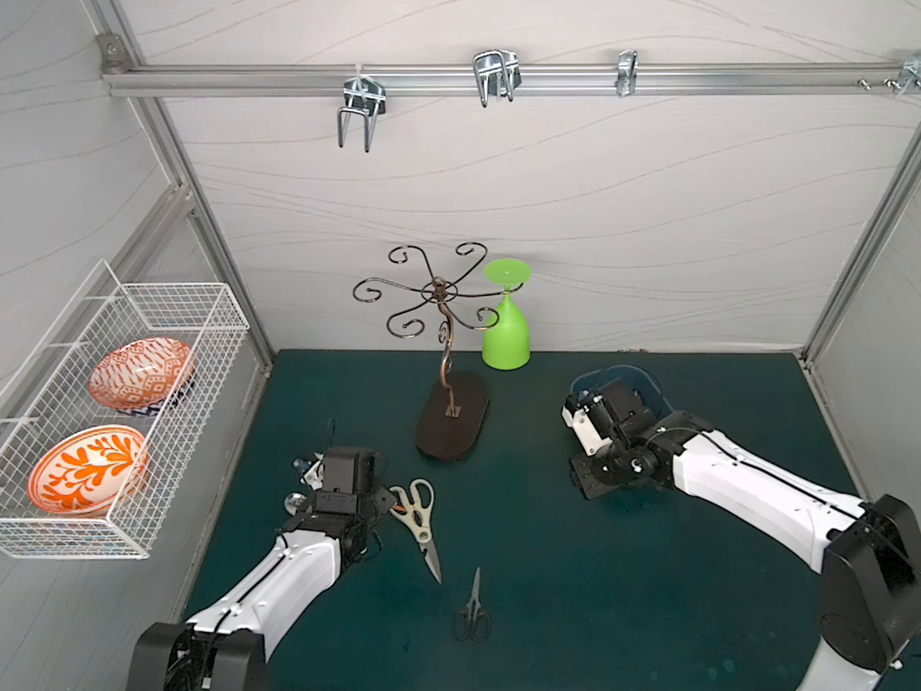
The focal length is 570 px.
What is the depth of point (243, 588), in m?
0.515
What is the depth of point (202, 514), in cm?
103.7
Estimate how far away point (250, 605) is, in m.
0.490
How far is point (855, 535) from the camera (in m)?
0.506
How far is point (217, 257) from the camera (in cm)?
103.8
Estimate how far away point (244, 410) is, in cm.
118.8
